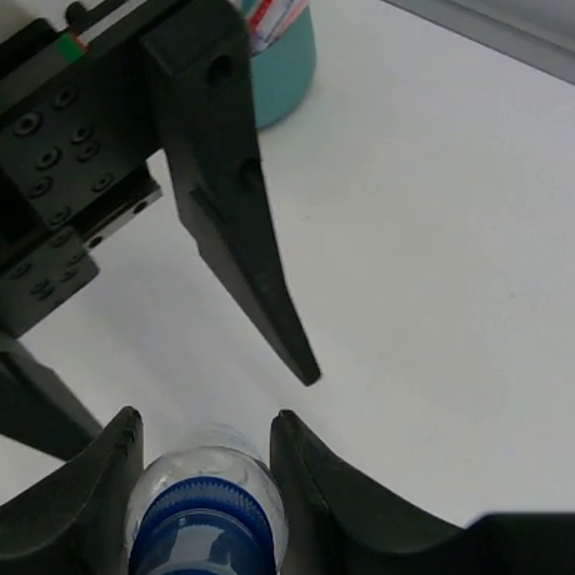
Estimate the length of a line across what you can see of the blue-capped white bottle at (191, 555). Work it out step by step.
Actual size ~ 2.5 cm
Edge pixels: (127, 549), (279, 564)
Apparent size = sqrt((279 - 127)**2 + (564 - 549)**2) = 153 px
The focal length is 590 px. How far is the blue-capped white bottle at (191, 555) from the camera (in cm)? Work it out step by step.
Depth = focal length * actual size / apparent size = 590 * 2.5 / 153 = 9.6 cm
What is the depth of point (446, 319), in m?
0.44
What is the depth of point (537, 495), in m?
0.37
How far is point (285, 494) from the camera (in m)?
0.11
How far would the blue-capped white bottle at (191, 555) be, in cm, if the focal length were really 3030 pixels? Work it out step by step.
Depth = focal length * actual size / apparent size = 3030 * 2.5 / 153 = 49.5 cm
